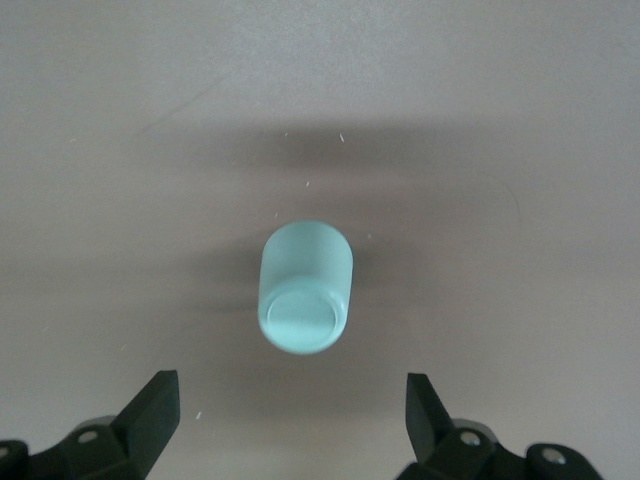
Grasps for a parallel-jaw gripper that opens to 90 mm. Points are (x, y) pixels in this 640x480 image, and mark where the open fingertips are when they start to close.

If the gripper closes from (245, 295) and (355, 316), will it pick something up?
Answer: Yes

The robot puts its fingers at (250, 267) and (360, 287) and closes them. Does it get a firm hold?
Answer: Yes

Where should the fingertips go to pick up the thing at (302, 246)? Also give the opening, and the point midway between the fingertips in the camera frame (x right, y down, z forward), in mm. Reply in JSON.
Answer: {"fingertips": [[246, 290], [361, 297]], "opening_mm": 79, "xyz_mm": [-13, 36, 266]}

